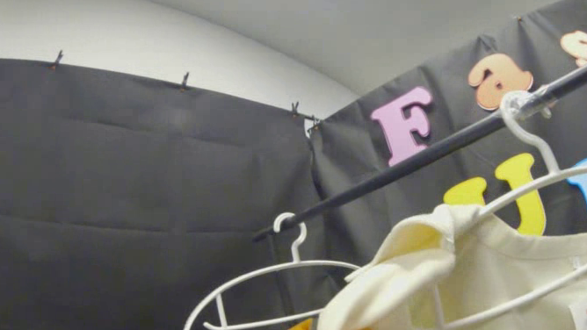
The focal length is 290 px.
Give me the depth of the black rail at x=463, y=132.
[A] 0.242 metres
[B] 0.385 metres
A
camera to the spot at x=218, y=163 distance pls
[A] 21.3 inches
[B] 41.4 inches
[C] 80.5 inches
B
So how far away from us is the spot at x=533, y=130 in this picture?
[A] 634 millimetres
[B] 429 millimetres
A
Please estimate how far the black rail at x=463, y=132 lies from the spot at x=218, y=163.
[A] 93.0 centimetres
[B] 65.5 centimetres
A
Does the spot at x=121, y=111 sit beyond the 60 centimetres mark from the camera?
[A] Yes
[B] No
A
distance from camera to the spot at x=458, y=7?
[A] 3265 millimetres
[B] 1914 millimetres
B
